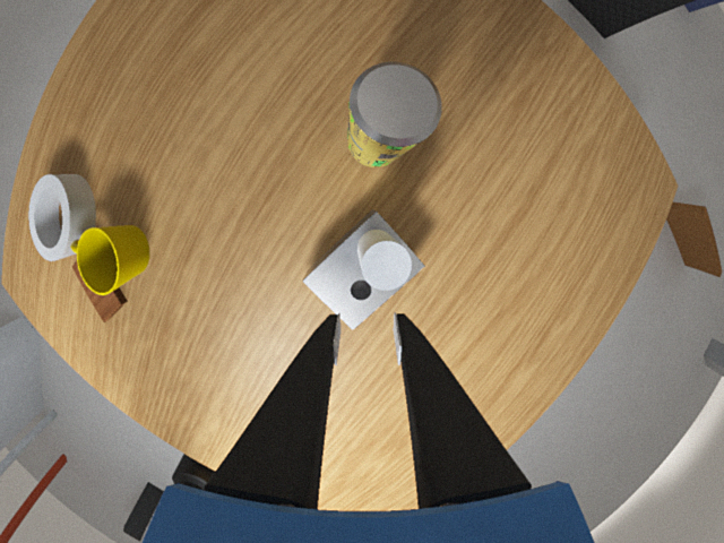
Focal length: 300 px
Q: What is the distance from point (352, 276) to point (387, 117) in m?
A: 0.147
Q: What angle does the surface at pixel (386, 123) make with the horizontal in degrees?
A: 0
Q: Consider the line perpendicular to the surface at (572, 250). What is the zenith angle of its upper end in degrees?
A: 0
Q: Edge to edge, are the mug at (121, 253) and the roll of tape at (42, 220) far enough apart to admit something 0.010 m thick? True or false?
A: false
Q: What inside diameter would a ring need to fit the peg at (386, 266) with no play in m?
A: 0.033
